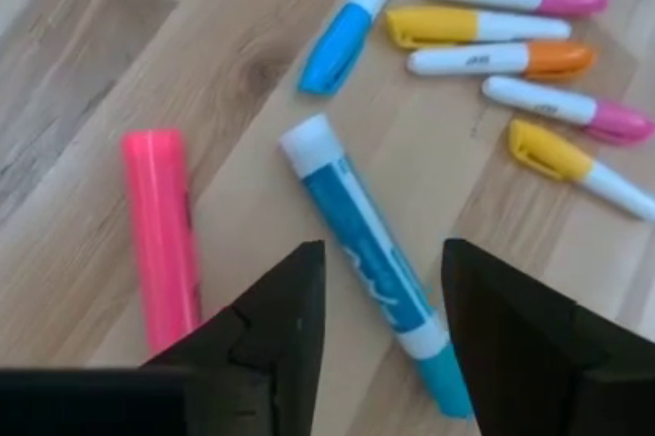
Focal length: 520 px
In the camera picture, the vertical way to aim at the light blue marker seen at (370, 267) is down.
With the gripper as reference, the pink marker seen at (158, 226) sits to the left.
From where the picture was taken, the pink marker seen at (158, 226) is about 15.6 centimetres away.
